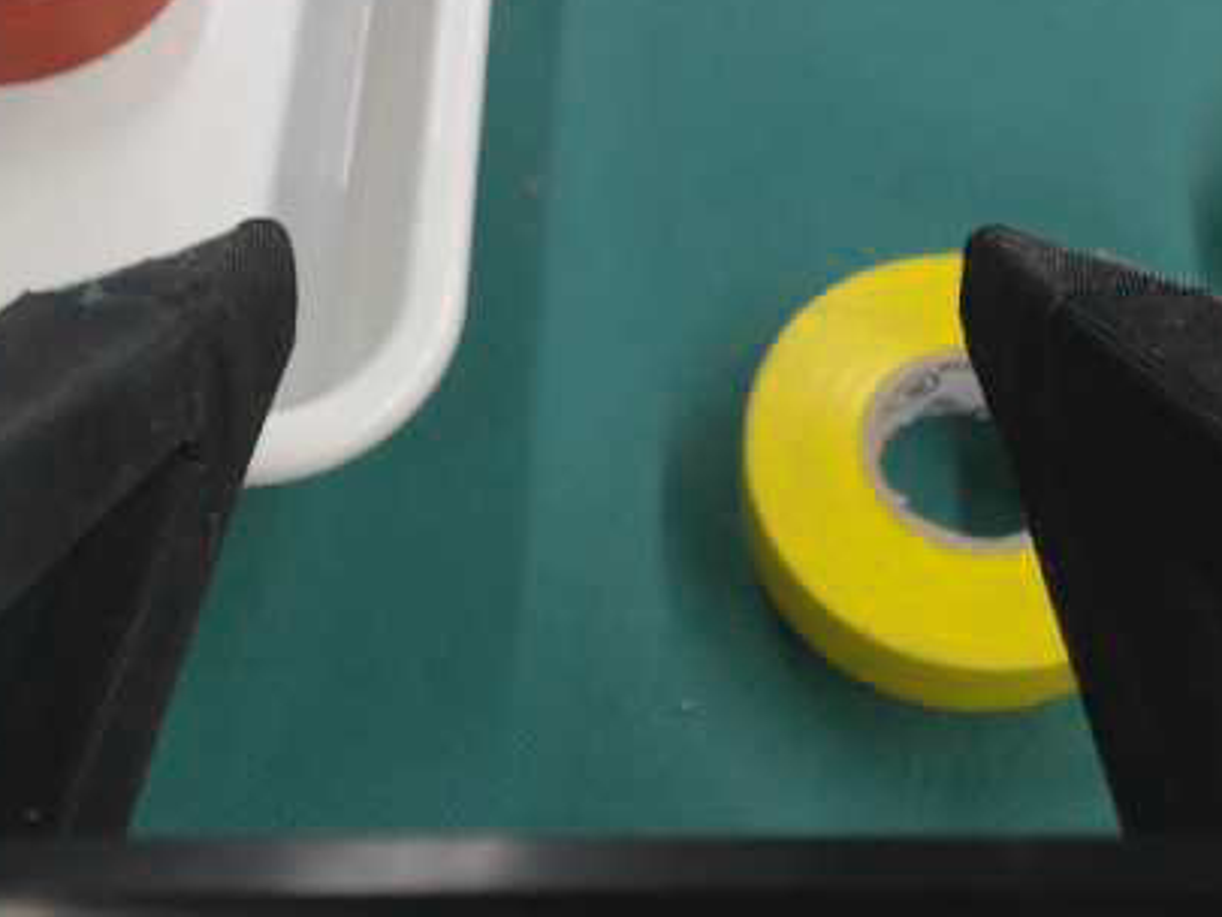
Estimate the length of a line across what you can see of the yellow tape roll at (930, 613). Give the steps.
Physical size ≈ 7.0 cm
Edges: (826, 294), (938, 708)
Apparent size = √((938 - 826)² + (708 - 294)²) = 429 px
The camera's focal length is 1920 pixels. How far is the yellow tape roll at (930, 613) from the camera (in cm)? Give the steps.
Distance from the camera = focal length × physical size / apparent size = 1920 × 7.0 / 429 = 31.3 cm
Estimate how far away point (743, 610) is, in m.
0.32
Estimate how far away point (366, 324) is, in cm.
32.9
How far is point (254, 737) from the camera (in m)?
0.30
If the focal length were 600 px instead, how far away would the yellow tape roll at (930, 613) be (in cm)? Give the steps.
Distance from the camera = focal length × physical size / apparent size = 600 × 7.0 / 429 = 9.8 cm
